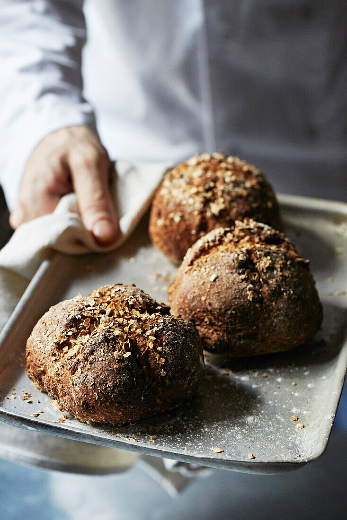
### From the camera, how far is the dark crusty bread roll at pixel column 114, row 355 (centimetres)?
approx. 52.0 cm

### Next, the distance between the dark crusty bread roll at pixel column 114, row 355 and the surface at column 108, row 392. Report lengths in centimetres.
approx. 2.4 cm

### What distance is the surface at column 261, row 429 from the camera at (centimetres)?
approx. 53.5 cm

